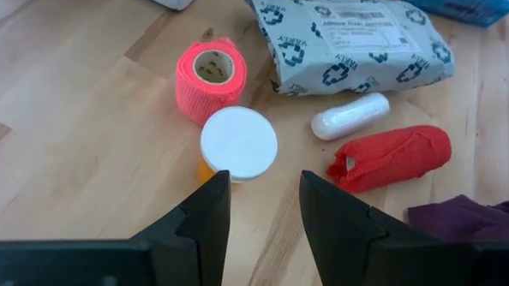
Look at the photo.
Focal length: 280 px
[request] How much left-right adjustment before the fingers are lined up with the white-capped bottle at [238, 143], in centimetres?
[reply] 1.1 left
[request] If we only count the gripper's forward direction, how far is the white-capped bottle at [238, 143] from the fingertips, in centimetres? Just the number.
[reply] 5.2
